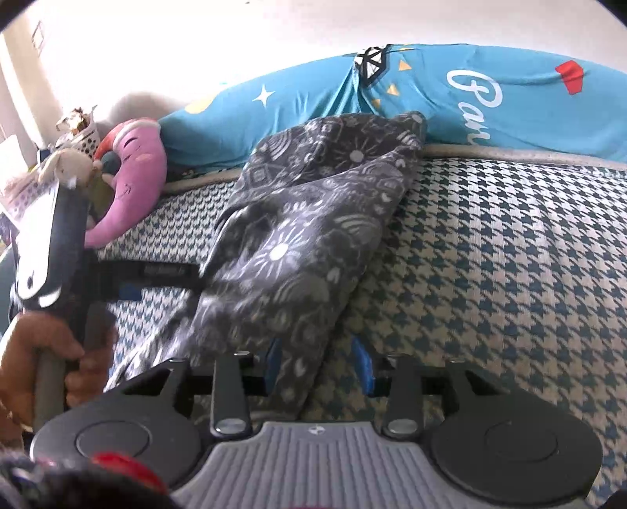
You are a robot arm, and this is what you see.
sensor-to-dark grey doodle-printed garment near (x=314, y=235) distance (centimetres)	23.8
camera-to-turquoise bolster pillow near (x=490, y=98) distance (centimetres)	31.1
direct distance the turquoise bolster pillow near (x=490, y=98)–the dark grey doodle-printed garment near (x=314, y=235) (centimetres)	34.3
